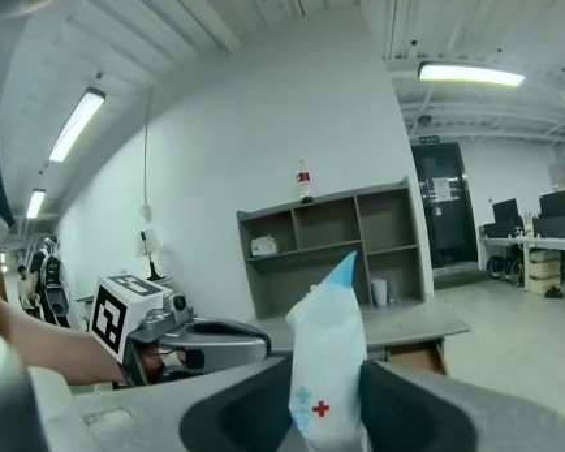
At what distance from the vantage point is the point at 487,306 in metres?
1.377

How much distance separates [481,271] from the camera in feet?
7.489

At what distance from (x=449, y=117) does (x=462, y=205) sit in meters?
1.613

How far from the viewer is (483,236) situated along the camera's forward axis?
7.698 ft

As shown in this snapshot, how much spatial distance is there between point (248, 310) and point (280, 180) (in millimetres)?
796

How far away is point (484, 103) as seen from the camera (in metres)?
1.697

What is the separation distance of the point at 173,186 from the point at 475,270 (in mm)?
4484

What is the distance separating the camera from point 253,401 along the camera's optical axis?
2.35 inches

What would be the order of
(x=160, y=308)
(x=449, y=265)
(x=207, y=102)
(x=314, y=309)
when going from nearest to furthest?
(x=314, y=309) < (x=160, y=308) < (x=207, y=102) < (x=449, y=265)

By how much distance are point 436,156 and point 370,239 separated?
344.9 cm

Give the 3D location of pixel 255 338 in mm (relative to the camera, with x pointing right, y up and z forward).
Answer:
(-30, -105, 171)

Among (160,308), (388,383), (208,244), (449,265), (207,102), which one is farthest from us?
(449,265)

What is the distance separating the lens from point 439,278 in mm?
2590

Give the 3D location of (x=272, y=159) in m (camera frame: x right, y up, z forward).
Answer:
(-0.064, 0.387, 1.164)

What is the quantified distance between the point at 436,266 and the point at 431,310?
3.079 meters

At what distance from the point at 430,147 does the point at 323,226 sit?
3553mm

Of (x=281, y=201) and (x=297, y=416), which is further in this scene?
(x=281, y=201)

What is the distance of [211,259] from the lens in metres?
1.279

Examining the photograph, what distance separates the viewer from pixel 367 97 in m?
0.991

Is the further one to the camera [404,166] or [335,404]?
[404,166]

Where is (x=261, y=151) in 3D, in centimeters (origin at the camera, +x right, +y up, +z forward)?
(-13.7, 44.4, 119.8)

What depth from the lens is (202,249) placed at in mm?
1315

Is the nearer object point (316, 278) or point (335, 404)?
point (335, 404)
